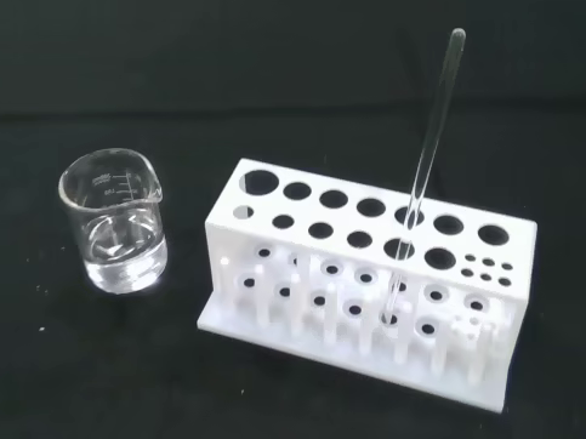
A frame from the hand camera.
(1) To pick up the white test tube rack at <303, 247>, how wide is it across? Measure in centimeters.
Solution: 13.4cm wide.
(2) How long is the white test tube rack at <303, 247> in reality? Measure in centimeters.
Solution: 22.6cm end to end.
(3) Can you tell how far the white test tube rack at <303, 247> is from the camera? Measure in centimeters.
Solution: That's 51.2cm.
